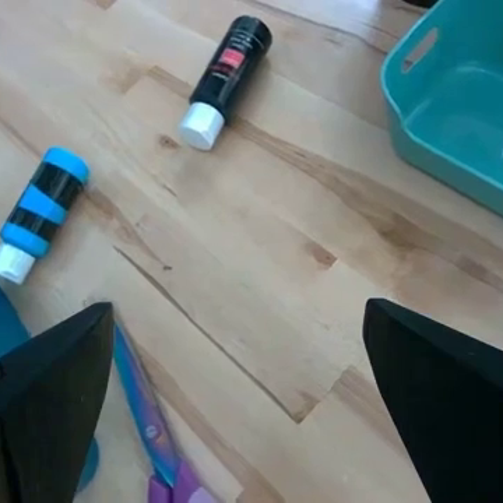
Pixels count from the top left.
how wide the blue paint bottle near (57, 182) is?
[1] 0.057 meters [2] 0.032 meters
2
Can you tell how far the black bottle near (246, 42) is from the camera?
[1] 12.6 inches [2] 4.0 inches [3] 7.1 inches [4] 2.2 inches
1
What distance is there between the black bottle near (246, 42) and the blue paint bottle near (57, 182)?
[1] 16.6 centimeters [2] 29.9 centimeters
1
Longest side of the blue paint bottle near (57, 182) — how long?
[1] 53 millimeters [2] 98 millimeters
2
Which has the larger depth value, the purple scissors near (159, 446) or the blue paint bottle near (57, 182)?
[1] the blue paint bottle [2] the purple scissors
1
